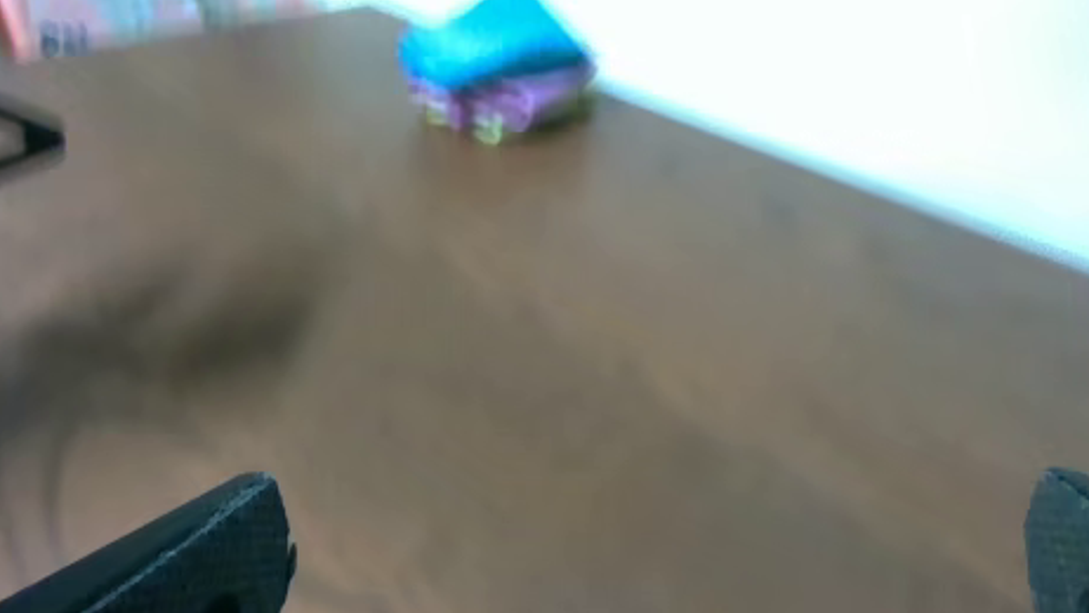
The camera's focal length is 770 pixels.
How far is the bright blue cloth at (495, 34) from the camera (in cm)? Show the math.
Physical size ~ 14.8 cm
Endpoints: (399, 55), (558, 21)
Size in the image = sqrt((558 - 399)**2 + (55 - 21)**2) = 163 px
Distance from the camera = focal length * physical size / size in the image = 770 * 14.8 / 163 = 69.9 cm
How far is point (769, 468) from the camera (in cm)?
39.3
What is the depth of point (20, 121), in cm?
32.1
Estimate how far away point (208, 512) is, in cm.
8.1
